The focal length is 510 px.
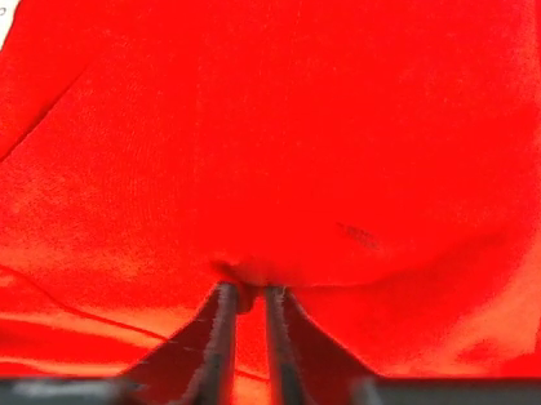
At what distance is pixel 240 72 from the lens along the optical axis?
12.2 centimetres

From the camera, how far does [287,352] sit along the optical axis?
0.295ft

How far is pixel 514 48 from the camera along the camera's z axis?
0.384 feet

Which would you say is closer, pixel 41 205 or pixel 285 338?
pixel 285 338

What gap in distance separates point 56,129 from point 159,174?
28 millimetres

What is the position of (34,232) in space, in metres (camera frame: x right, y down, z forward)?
(-0.066, 0.008, 0.138)

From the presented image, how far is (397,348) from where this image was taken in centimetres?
14.9

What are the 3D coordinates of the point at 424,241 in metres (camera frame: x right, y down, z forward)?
(0.042, 0.011, 0.140)

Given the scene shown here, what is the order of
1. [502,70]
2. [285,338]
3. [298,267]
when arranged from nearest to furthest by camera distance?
[285,338] → [502,70] → [298,267]

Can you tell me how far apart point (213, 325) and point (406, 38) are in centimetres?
7.8

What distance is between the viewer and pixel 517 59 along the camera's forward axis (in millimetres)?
118

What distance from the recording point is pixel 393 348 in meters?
0.15

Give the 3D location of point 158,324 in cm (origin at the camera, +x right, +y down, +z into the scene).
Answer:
(-3.5, 3.8, 15.5)

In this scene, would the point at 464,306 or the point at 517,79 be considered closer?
the point at 517,79

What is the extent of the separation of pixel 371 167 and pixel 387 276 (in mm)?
34

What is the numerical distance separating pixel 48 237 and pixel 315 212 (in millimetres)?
75

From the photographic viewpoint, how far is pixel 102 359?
0.17 meters

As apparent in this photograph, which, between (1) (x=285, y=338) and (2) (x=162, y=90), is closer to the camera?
(1) (x=285, y=338)

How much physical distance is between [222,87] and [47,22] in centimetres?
4.4

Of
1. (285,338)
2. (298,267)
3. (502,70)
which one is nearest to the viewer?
(285,338)

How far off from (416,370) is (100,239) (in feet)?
0.34

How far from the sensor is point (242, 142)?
0.13 m

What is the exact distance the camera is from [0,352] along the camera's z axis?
0.16m
